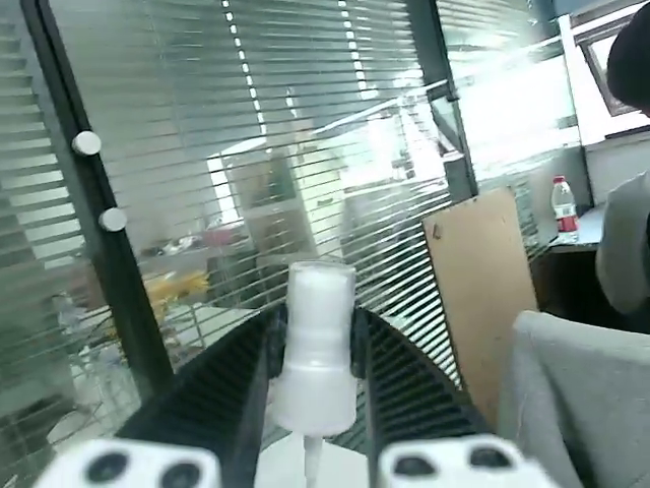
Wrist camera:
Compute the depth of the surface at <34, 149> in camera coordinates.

Depth: 56.2 cm.

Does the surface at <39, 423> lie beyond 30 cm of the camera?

Yes.

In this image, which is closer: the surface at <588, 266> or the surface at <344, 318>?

Pretty sure it's the surface at <344, 318>.

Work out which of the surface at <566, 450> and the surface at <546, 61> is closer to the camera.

The surface at <566, 450> is closest.

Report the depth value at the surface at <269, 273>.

Its depth is about 79.1 cm.

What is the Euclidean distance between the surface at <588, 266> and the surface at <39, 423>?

Somewhere around 158.1 cm.

